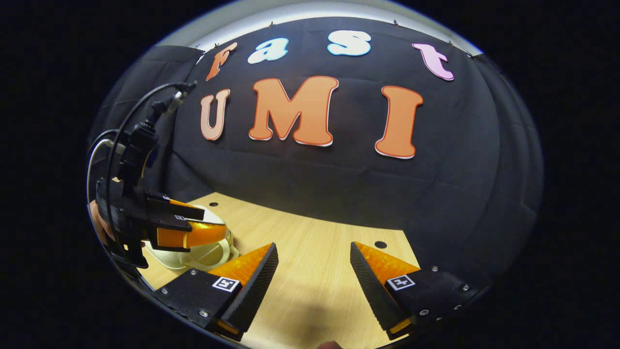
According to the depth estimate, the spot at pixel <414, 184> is 502mm from the camera.
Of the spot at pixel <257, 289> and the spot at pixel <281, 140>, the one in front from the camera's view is the spot at pixel <257, 289>.
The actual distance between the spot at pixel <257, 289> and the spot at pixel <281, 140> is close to 574mm.
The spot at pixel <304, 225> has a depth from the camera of 647mm.
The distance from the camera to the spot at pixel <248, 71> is 524mm.
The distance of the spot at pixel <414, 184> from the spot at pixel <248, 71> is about 921mm.
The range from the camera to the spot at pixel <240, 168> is 698mm.
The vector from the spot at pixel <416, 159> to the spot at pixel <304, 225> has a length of 542mm.
